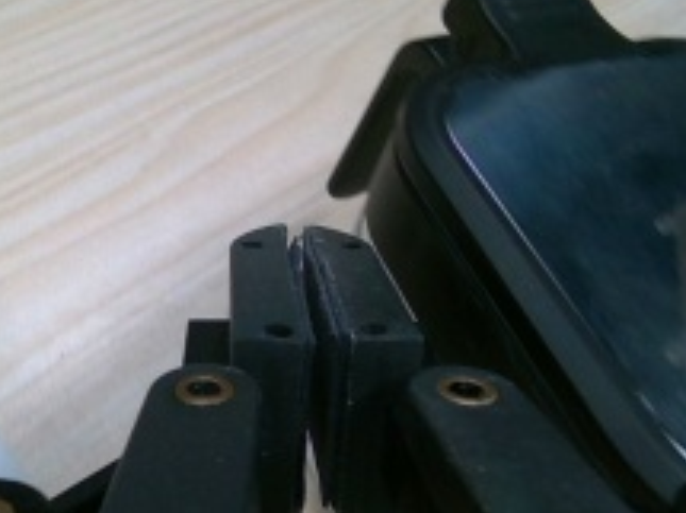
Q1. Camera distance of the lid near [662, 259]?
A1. Roughly 0.097 meters

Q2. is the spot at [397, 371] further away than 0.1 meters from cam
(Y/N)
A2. N

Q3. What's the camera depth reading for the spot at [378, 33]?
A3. Roughly 0.262 meters

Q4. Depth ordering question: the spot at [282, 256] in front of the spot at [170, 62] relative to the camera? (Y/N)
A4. Y

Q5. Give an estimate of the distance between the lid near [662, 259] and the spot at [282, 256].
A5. Roughly 0.050 meters

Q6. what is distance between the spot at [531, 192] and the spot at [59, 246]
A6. Roughly 0.125 meters

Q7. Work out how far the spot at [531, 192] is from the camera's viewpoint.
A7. Roughly 0.087 meters

